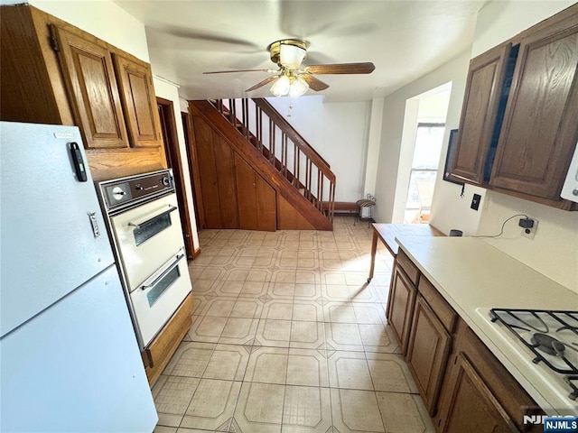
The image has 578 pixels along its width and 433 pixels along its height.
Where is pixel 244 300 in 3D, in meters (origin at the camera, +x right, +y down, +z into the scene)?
(-0.49, 0.92, 2.52)

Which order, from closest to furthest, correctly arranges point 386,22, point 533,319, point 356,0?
point 533,319, point 356,0, point 386,22

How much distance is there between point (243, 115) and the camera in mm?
4070

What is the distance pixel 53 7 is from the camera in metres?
1.02

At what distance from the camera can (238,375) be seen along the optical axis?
171 centimetres

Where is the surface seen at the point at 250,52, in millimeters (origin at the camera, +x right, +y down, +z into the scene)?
(-341, -1455, 2047)

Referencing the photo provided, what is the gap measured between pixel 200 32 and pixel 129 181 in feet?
3.97

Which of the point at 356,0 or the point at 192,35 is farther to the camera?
the point at 192,35

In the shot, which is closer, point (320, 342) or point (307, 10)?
point (307, 10)

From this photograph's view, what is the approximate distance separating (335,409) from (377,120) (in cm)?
450

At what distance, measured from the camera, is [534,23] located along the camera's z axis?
46.8 inches

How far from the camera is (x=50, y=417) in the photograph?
0.77 meters

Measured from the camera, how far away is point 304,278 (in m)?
2.92

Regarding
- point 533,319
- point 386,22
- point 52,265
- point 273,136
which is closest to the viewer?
point 52,265

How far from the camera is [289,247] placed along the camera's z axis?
3756mm

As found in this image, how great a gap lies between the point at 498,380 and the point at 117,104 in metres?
2.21

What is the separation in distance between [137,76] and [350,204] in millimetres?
4456

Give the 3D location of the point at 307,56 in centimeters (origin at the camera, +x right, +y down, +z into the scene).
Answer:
(17, -151, 218)

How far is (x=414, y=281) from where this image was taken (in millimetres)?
1548

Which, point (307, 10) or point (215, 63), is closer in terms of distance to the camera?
point (307, 10)

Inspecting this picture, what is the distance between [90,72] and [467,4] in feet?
7.17

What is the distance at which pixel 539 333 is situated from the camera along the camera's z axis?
0.88 metres

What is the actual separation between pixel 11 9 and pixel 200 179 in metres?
3.35
